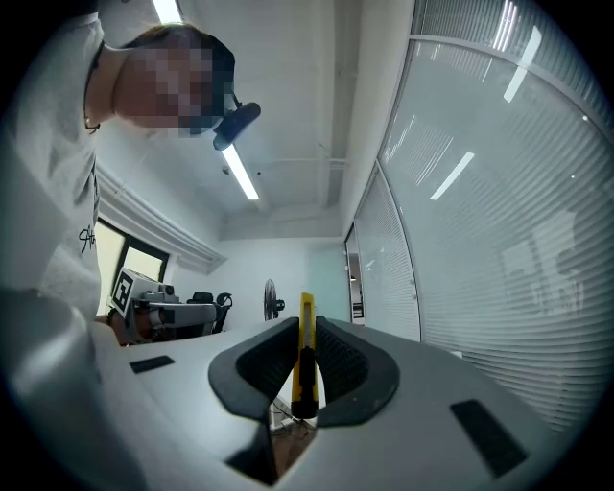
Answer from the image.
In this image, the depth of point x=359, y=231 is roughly 2.03m.
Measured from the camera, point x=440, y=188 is 0.56m away.
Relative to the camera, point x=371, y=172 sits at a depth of 1.37m.
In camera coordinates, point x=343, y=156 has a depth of 2.36m.
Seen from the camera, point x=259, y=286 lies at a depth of 2.73m.
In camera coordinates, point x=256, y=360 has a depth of 0.07m.
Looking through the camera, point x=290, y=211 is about 3.41m away.
